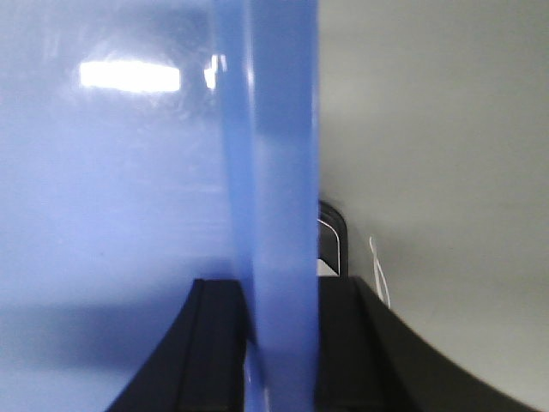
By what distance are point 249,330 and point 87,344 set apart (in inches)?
2.75

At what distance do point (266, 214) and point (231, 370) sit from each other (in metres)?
0.03

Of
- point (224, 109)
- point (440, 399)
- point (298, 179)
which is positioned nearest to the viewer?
point (440, 399)

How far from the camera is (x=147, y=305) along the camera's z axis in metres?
0.13

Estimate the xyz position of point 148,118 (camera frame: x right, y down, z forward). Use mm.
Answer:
(-35, -21, 119)

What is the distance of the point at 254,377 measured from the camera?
0.328ft

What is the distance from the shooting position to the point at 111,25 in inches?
4.55

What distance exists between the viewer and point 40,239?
0.435 feet

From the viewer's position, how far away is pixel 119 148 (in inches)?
4.91

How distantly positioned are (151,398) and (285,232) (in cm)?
4.0

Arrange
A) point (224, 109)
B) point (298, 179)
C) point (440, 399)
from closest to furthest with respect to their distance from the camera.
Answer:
point (440, 399) → point (298, 179) → point (224, 109)

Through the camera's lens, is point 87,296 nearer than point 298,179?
No

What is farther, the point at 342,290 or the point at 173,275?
the point at 173,275

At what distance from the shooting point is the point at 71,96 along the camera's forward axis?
4.75 inches

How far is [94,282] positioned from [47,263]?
0.052 ft

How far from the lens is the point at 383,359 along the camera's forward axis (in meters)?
0.08

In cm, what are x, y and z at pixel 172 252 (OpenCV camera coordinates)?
(-3.1, 1.9, 12.9)

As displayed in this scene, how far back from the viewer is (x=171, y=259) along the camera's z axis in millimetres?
129

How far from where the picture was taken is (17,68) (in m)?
0.12

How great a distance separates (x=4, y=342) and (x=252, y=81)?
0.420 ft

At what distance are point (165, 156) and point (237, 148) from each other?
0.92 inches

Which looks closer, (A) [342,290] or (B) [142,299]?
(A) [342,290]

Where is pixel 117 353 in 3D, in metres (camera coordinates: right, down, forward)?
(-0.051, 0.053, 0.138)
